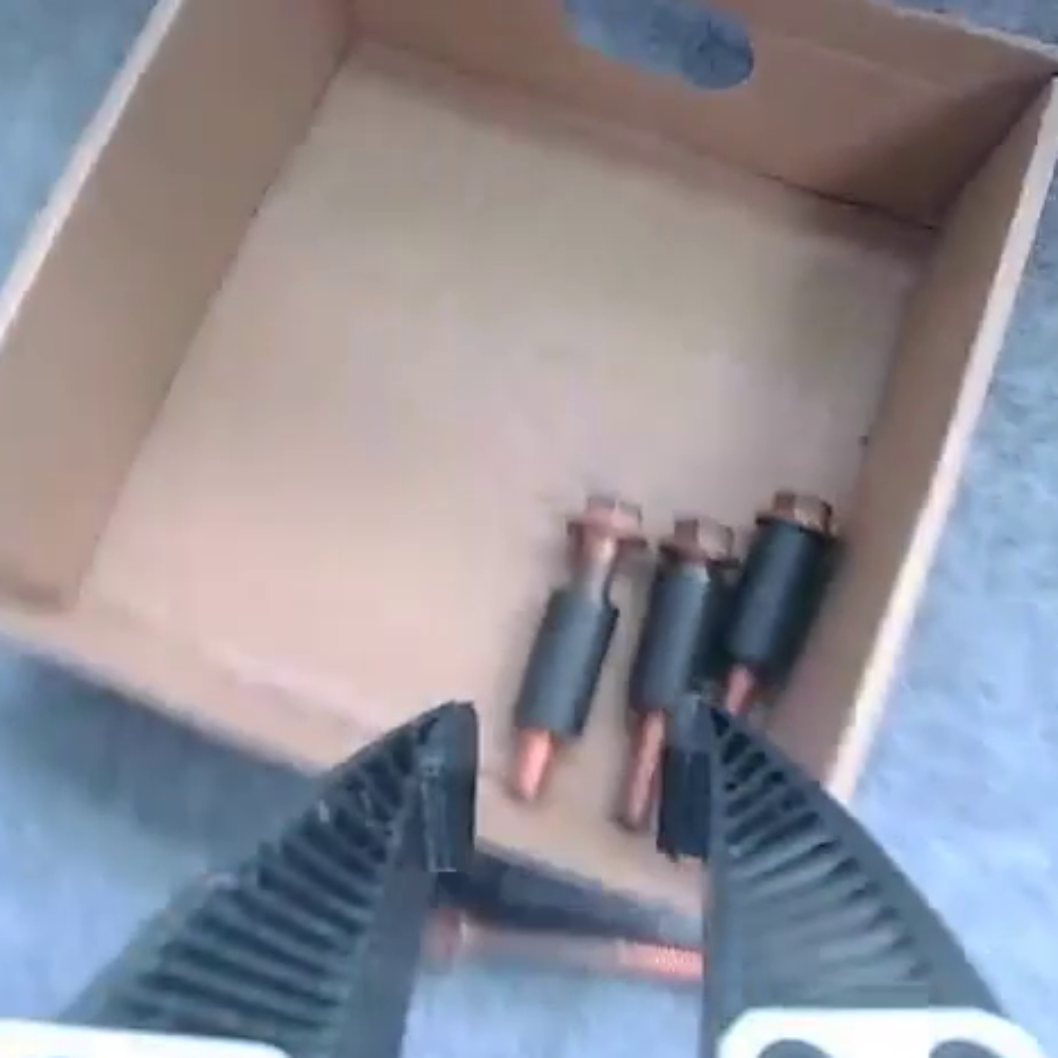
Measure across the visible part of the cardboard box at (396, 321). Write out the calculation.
Physical size ≈ 18.2 cm
Endpoints: (50, 206), (948, 506)
Apparent size = √((948 − 50)² + (506 − 206)²) = 947 px
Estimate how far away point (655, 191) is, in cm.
27.4
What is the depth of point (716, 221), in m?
0.27
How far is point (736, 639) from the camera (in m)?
0.23
